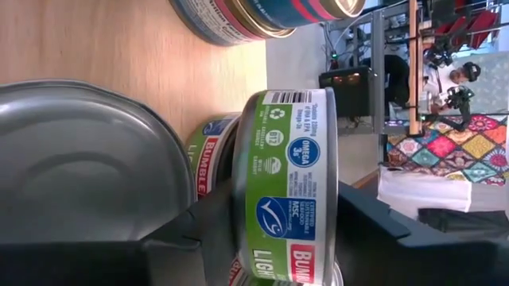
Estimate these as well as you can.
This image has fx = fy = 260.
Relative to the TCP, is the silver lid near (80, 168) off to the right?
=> No.
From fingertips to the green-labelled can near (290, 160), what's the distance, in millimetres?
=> 30
